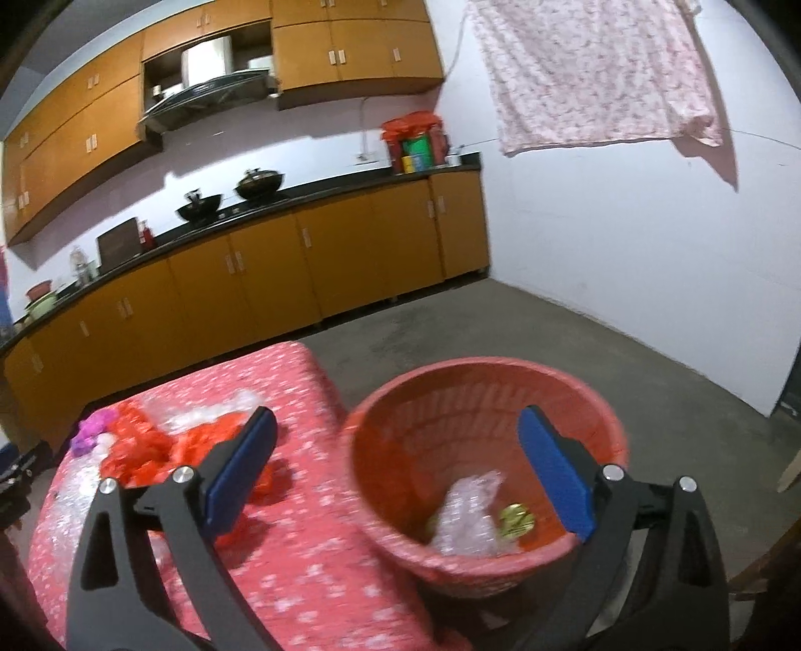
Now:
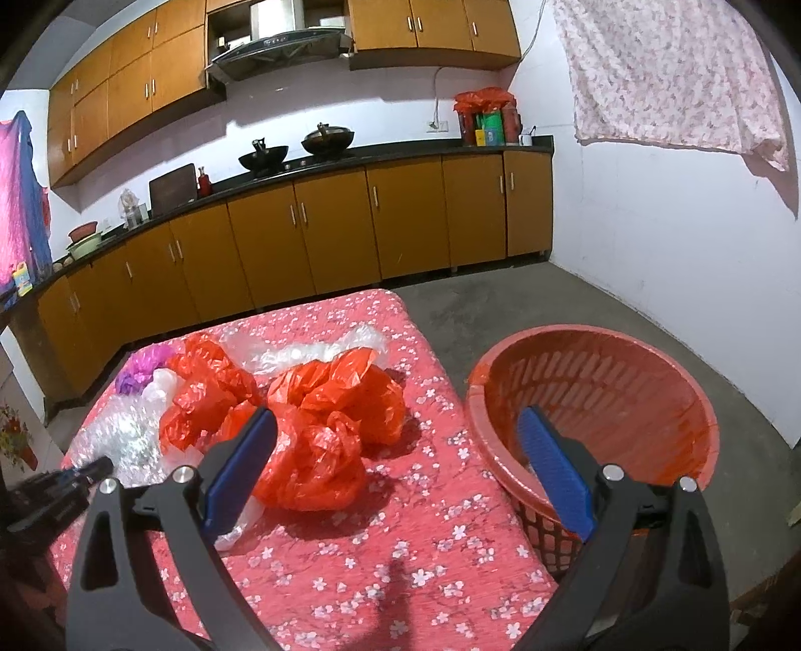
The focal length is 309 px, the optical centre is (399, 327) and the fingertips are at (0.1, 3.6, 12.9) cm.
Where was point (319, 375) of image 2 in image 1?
[205, 437]
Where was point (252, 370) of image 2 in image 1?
[167, 431]
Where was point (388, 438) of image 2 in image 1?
[264, 489]
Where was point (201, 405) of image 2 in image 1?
[130, 462]
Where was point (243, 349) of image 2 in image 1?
[159, 413]
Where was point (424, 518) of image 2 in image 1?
[289, 556]
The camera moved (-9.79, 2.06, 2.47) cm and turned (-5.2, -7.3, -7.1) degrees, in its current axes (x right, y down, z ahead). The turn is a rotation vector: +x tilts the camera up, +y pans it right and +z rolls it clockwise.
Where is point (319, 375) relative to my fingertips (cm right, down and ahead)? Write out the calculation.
Same point in image 1: (205, 437)
Lens distortion: too large to triangulate
Estimated depth ≈ 23.8 cm
Right of the camera ≈ -6.3 cm
Down from the camera ≈ 3.9 cm
Offset = (right, down, depth) − fingertips = (-6.3, 3.9, 23.8) − (0.1, 3.6, 12.9) = (-6.4, 0.3, 10.9) cm
Would closing now pinch that exact spot? no
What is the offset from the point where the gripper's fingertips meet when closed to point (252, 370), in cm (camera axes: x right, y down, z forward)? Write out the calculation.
Same point in image 1: (167, 431)
Lens distortion: too large to triangulate
Estimated depth ≈ 29.2 cm
Right of the camera ≈ -15.2 cm
Down from the camera ≈ 4.5 cm
Offset = (right, down, depth) − fingertips = (-15.2, 4.5, 29.2) − (0.1, 3.6, 12.9) = (-15.3, 0.9, 16.3) cm
Would closing now pinch that exact spot? no
